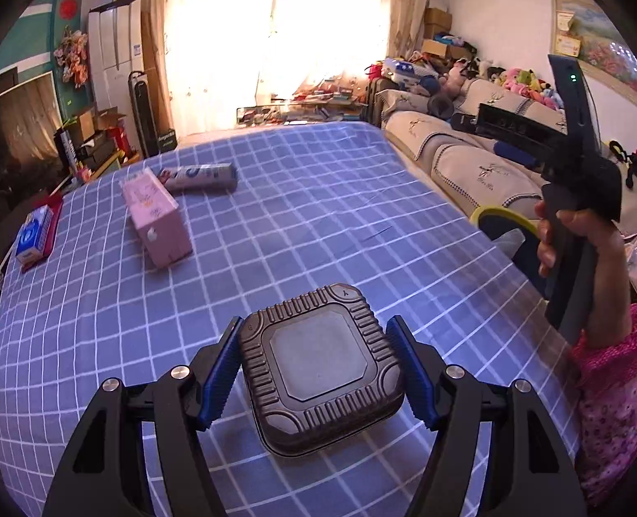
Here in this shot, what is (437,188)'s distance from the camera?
134.8cm

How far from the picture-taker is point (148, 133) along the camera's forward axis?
166.0 centimetres

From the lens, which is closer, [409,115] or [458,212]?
[458,212]

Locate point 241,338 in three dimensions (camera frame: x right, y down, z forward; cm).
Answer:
(-3.1, 3.2, 9.7)

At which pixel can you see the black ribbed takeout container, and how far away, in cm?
(319, 369), 8.8 cm

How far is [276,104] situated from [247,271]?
2521 millimetres

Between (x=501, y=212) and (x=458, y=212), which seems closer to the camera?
(x=458, y=212)

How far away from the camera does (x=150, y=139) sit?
170.8 centimetres

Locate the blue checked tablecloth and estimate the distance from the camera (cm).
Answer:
[316, 201], 26.1 cm

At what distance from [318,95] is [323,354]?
2653mm

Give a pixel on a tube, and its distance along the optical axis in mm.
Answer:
(200, 177), 254 mm

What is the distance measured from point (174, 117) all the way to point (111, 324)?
2759mm

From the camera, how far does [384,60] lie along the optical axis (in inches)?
72.12

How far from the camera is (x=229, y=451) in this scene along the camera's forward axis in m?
0.102

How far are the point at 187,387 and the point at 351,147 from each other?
37.7cm

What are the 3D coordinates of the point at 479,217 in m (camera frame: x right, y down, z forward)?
(0.264, -0.067, 0.354)

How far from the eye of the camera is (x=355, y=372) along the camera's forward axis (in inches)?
3.44

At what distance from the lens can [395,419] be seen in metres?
0.121

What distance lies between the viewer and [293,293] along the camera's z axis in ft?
0.592

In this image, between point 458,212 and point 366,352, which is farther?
point 458,212
